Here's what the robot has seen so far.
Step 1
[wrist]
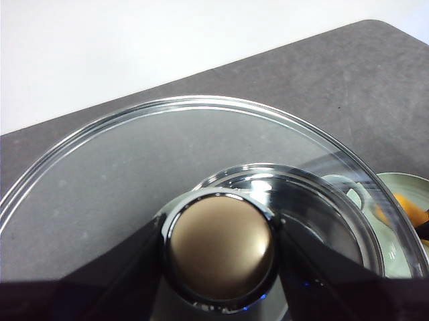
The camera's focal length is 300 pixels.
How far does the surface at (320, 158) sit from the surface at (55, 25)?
About 24.1 inches, straight-line.
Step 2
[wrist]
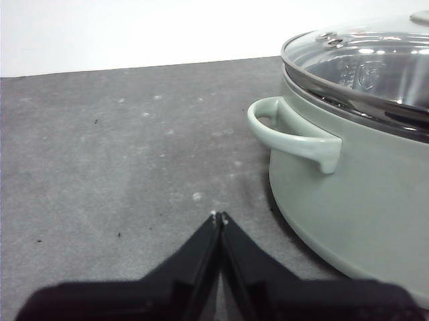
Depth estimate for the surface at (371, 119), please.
The camera is 6.3 inches from the surface at (371, 119).
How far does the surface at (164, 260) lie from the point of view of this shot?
Close to 10.2 inches.
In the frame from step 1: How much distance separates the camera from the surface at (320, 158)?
7.5 inches or so.
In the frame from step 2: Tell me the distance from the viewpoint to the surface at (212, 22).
It's roughly 27.2 inches from the lens.
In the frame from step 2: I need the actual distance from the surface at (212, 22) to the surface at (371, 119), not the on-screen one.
Roughly 24.2 inches.
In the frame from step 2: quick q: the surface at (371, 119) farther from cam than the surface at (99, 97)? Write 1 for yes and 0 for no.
0
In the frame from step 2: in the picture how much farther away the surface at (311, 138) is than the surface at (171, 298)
Something like 4.9 inches.
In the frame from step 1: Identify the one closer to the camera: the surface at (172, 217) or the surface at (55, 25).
The closer one is the surface at (172, 217).
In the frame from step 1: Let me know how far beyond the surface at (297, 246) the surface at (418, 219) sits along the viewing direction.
Estimated 15.1 inches.
